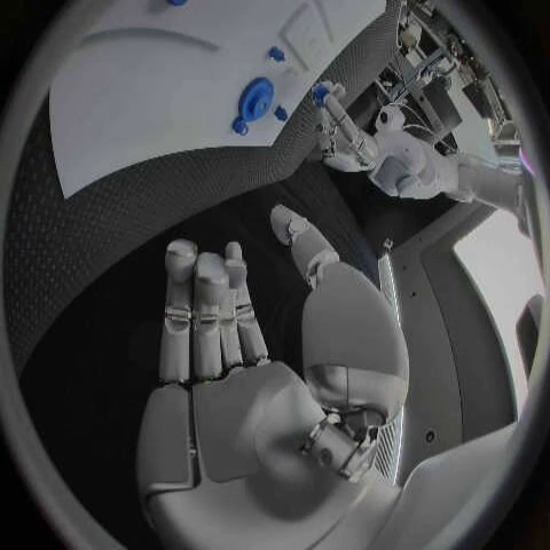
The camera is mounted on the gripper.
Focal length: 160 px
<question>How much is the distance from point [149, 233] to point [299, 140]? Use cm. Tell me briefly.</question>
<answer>I'd say 47.9cm.</answer>
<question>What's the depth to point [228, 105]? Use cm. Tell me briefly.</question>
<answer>It's roughly 15.4cm from the lens.</answer>
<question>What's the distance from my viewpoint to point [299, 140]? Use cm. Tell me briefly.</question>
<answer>43.5cm.</answer>
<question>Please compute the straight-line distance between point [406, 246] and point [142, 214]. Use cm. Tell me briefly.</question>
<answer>Roughly 328.7cm.</answer>
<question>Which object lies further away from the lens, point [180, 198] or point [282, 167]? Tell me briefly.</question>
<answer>Probably point [282, 167].</answer>
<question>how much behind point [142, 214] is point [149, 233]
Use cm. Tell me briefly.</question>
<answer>By about 4.2cm.</answer>
